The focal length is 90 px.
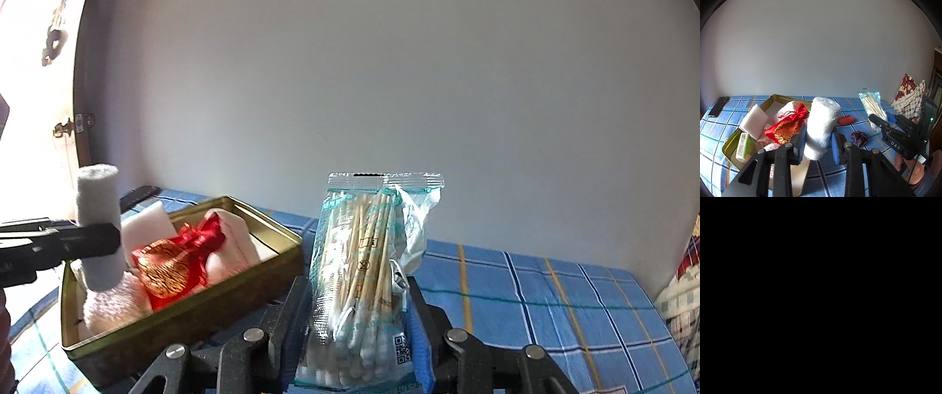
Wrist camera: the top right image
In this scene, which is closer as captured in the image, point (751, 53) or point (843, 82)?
point (751, 53)

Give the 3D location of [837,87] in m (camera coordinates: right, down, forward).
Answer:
(0.098, -0.083, 0.461)

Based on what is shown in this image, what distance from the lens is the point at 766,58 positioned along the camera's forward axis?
301mm

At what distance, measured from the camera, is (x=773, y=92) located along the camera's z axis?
39.2cm

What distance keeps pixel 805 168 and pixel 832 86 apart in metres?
0.377

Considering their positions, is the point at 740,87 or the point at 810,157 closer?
the point at 810,157

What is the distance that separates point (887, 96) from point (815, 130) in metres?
0.794

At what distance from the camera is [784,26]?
0.248 m

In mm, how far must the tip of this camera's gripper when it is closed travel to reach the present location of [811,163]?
120

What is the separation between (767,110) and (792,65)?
0.672 feet

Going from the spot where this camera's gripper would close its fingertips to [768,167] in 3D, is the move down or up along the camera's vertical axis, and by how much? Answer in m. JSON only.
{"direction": "down", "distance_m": 0.022}

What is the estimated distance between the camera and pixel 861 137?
239 millimetres

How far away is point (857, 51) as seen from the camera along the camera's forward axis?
1.222 ft

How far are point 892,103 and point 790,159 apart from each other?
37.66 inches

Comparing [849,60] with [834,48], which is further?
[849,60]

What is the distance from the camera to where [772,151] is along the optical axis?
0.071 metres

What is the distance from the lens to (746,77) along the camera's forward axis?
0.313 m

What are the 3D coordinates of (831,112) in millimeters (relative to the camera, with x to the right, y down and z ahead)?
(13, 9, 91)

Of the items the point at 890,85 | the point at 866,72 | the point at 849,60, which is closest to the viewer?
the point at 849,60

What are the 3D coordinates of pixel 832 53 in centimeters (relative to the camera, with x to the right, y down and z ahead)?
(6.1, -21.8, 35.9)

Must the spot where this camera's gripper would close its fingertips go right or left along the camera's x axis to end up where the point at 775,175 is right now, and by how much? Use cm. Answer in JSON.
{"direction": "left", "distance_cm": 2.7}

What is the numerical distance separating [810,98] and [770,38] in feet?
1.065

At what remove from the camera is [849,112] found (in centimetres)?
38.9

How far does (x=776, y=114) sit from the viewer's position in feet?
0.832

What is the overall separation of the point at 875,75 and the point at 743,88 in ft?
2.402

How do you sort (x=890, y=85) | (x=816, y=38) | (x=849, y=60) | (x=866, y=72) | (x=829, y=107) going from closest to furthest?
(x=829, y=107), (x=816, y=38), (x=849, y=60), (x=866, y=72), (x=890, y=85)

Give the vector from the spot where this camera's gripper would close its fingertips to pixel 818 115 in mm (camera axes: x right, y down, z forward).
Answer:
(1, -22, -35)
